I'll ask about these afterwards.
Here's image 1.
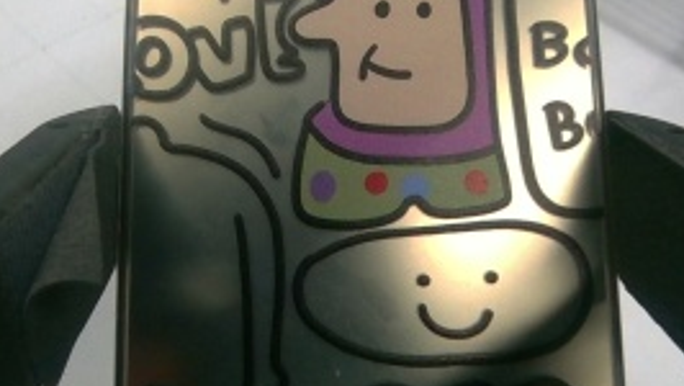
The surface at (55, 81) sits twenty-one centimetres from the camera.
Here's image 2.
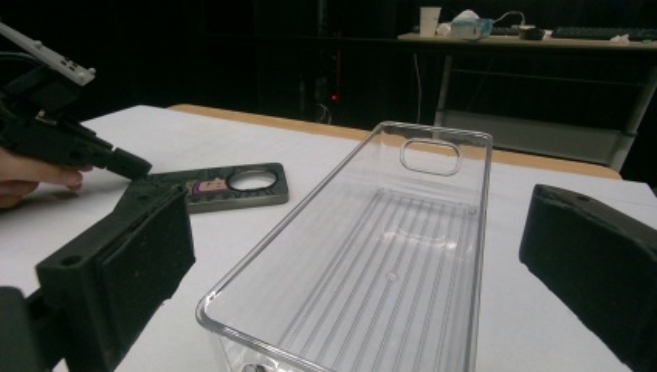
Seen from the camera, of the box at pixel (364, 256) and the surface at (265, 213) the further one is the surface at (265, 213).
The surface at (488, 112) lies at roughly one hundred sixty-one centimetres from the camera.
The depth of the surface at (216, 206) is thirty-two centimetres.
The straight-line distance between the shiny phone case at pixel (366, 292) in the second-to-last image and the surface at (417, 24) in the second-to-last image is four centimetres.
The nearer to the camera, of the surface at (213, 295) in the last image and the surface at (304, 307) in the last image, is the surface at (213, 295) in the last image.
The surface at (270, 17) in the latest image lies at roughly one hundred fifty-one centimetres from the camera.
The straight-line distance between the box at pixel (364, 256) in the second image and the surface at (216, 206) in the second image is fifteen centimetres.
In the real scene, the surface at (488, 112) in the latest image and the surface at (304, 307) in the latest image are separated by one hundred sixty-five centimetres, point to point.
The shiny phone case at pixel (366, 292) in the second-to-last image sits eight centimetres from the camera.
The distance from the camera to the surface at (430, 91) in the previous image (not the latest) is nine centimetres.
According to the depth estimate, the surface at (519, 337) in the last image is twenty centimetres from the camera.
